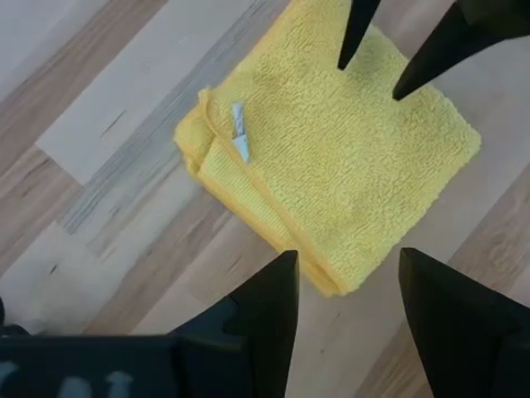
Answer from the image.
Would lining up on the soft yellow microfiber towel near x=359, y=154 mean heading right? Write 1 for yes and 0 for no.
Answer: 1
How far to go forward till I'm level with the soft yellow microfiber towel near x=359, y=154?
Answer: About 12.9 centimetres.
